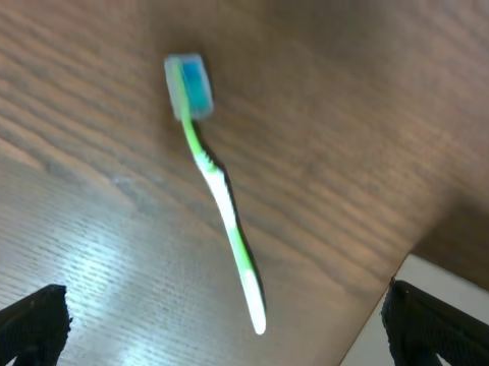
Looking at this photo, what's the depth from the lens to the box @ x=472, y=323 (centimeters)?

6.7 centimeters

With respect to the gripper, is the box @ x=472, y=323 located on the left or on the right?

right

